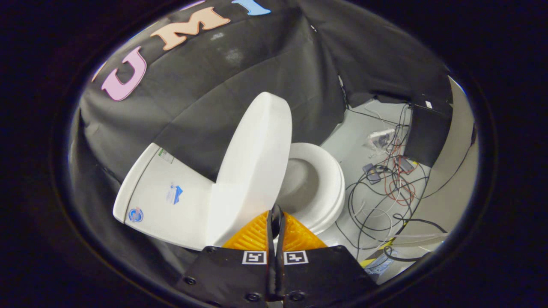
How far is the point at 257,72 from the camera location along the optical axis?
556 mm

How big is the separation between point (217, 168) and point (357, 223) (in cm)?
73.6

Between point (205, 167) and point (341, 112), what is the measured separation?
100.9cm

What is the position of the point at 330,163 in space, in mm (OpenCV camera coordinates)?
(129, 10, 323)

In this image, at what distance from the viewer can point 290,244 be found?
3.16 inches

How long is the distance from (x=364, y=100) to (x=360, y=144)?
0.594 meters

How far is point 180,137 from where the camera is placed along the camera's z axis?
53.7 centimetres

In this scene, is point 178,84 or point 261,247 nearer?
point 261,247

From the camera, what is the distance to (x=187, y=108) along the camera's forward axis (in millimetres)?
493

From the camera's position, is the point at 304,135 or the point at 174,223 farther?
the point at 304,135

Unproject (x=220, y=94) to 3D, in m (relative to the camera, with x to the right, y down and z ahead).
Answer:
(-0.260, -0.342, 0.537)

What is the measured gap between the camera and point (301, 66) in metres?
0.627

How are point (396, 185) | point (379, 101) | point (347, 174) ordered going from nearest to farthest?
1. point (396, 185)
2. point (347, 174)
3. point (379, 101)

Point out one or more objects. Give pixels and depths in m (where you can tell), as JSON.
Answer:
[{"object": "toilet lid", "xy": [252, 167]}, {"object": "tank", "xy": [162, 192], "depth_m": 0.300}, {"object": "seat", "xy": [325, 188], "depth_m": 0.303}]

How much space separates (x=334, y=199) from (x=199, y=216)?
1.325 feet

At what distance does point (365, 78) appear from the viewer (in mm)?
759

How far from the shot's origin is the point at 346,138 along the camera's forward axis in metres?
0.847

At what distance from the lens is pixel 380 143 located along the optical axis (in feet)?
2.087
